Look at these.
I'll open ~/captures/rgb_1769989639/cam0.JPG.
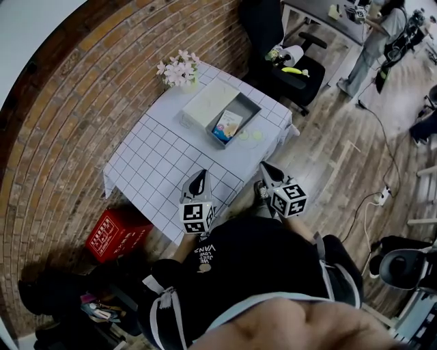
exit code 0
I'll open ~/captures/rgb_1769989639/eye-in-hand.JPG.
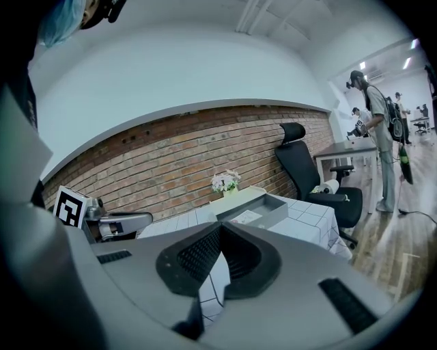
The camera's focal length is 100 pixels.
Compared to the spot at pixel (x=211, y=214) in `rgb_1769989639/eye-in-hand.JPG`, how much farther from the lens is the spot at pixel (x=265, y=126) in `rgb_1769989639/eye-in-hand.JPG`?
34.6 centimetres

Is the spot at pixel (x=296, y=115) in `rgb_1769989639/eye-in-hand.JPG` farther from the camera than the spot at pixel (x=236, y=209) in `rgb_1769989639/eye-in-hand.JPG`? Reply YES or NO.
YES

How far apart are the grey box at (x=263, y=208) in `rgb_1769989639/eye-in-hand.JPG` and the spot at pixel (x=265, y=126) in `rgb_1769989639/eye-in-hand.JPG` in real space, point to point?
81.3 centimetres

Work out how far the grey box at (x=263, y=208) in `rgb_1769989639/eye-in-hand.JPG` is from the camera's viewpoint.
42.1 centimetres

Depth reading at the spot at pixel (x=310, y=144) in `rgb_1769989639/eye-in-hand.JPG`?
112.7 centimetres

